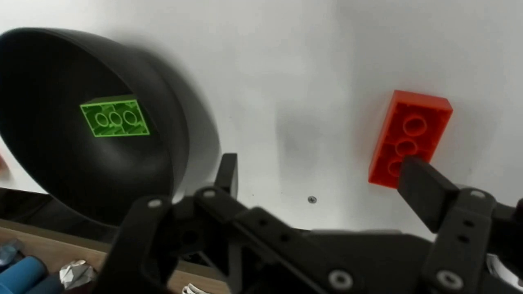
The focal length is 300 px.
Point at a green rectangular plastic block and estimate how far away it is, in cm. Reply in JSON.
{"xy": [113, 114], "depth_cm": 25.2}
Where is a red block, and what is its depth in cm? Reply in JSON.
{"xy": [418, 112], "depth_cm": 18.8}
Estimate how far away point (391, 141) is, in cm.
19.8
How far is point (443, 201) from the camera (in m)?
0.125
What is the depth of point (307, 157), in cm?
24.7
